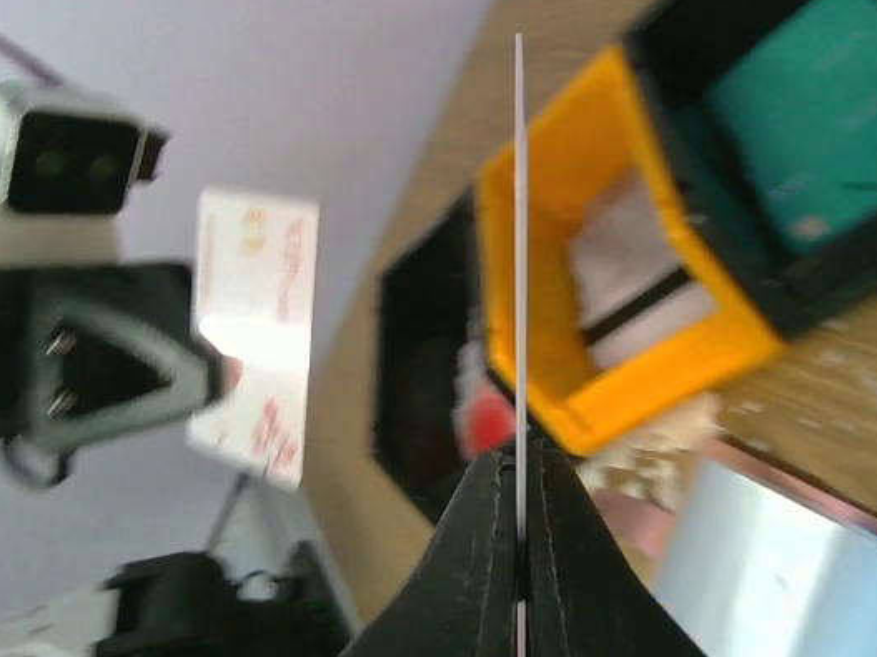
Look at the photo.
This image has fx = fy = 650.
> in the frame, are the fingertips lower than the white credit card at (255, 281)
yes
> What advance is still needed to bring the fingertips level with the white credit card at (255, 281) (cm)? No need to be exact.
11
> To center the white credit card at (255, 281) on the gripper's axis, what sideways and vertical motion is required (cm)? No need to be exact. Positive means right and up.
[-8, -2]
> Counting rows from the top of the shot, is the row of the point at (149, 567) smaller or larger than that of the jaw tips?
larger
